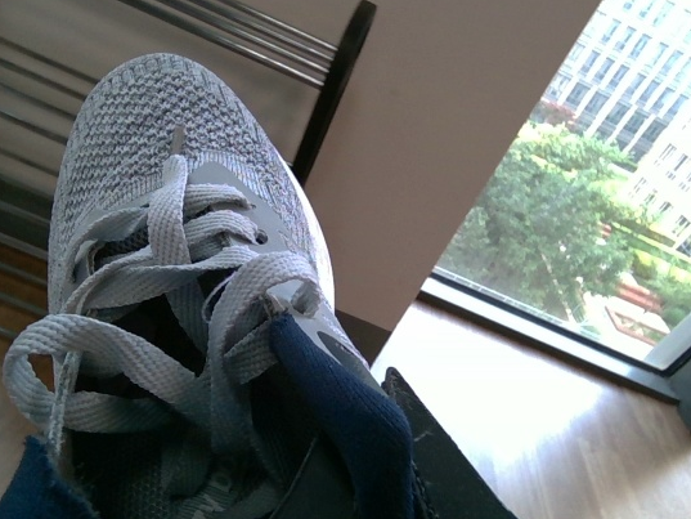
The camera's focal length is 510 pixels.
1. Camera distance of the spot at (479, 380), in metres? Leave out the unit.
1.125
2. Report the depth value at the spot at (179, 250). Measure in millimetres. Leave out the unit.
107
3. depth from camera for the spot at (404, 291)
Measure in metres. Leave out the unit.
0.728
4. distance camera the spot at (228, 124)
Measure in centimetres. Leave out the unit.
17.5
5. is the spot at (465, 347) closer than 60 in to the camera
Yes
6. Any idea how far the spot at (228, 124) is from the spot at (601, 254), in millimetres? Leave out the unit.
1157
